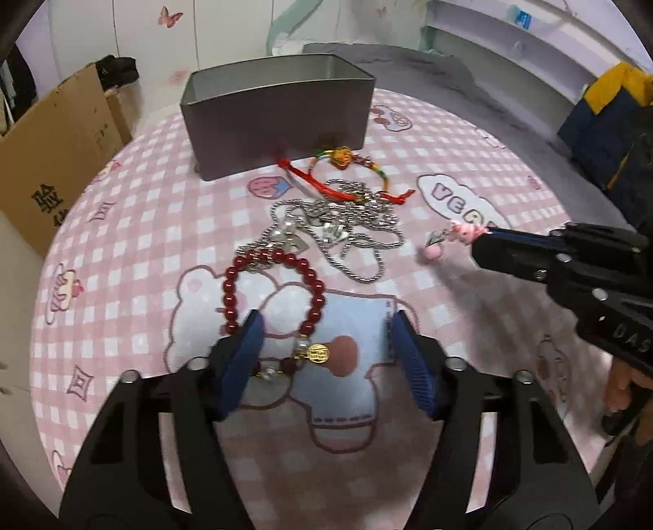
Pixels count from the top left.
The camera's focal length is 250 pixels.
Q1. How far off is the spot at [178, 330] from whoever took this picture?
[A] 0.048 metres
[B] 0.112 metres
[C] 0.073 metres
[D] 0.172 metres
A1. B

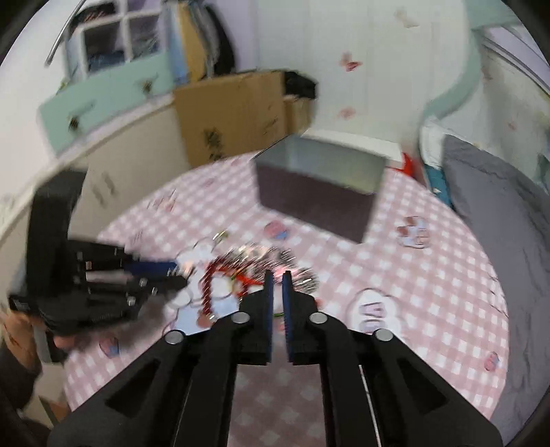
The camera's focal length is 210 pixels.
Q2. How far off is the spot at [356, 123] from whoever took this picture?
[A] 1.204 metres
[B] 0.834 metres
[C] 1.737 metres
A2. A

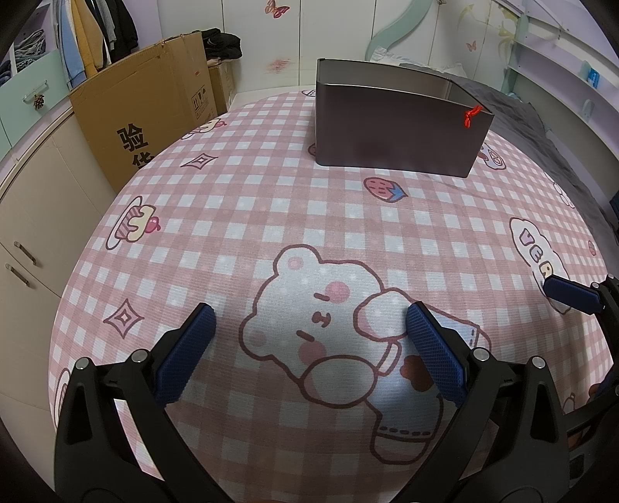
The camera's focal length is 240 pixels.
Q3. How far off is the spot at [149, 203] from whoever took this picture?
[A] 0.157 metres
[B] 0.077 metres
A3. A

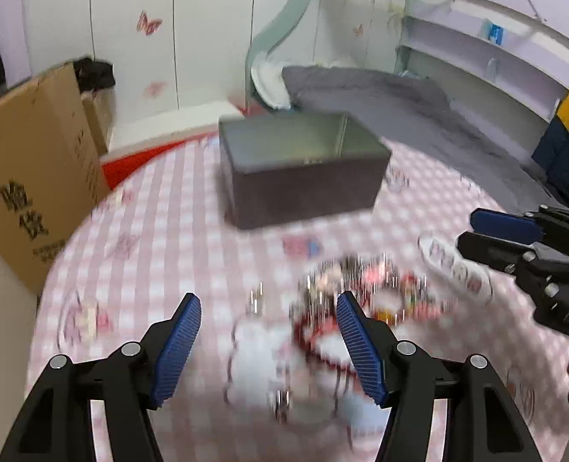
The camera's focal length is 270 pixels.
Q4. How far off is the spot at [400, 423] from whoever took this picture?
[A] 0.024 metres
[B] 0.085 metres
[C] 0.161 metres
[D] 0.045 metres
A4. D

